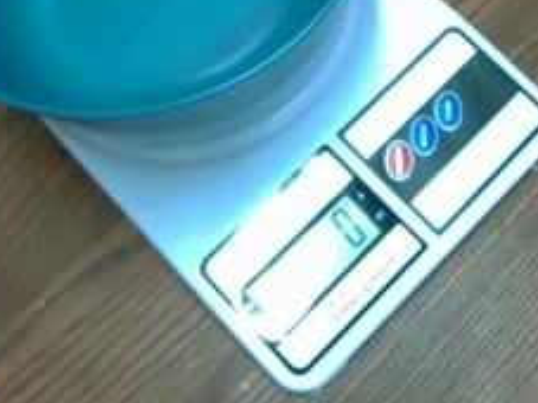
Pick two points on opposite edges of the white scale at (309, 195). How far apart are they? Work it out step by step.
True size: about 15.1 cm
Edge pixels: (173, 264), (454, 10)
Size in the image = sqrt((454 - 173)^2 + (264 - 10)^2) = 379 px
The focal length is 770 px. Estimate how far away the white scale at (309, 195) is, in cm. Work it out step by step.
Depth = focal length * true size / size in the image = 770 * 15.1 / 379 = 30.7 cm
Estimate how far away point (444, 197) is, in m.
0.298
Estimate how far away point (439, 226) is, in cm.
29.5
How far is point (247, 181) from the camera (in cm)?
29.6
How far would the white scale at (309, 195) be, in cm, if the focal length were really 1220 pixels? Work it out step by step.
Depth = focal length * true size / size in the image = 1220 * 15.1 / 379 = 48.6 cm
